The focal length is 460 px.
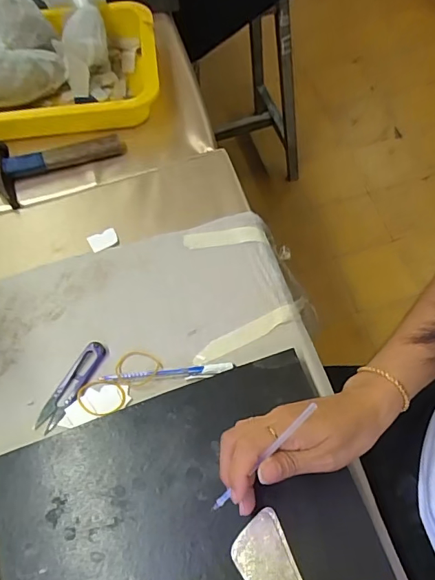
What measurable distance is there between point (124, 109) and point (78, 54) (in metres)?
0.097

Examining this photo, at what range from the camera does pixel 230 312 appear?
487 mm

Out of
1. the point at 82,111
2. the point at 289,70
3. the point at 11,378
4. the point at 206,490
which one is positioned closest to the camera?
the point at 206,490

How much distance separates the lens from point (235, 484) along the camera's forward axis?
0.293 metres

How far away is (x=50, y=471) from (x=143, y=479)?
83mm

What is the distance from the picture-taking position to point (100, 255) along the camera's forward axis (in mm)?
534

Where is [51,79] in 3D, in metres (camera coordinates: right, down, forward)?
(-0.202, -0.242, 0.670)

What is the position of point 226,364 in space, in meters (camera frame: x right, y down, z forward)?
(0.009, 0.078, 0.441)

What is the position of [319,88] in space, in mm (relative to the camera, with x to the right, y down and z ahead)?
(331, -591, 1631)

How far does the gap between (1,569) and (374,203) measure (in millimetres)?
1419

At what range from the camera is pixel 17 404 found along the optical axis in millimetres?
448

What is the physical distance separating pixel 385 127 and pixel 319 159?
29.5 centimetres

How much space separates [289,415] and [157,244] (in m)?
0.284

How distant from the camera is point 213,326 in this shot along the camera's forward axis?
1.569 ft

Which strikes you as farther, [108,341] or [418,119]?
[418,119]

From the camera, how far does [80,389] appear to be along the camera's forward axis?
0.448 metres

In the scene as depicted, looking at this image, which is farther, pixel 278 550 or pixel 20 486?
pixel 20 486

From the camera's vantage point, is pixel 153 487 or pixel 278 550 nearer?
pixel 278 550

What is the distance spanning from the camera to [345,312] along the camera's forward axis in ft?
4.310

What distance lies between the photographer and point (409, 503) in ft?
1.211

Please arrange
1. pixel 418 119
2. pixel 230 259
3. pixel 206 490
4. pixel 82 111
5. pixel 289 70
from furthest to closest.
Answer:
pixel 418 119 > pixel 289 70 > pixel 82 111 > pixel 230 259 > pixel 206 490

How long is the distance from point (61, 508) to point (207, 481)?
0.127 m

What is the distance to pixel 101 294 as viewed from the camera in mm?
510
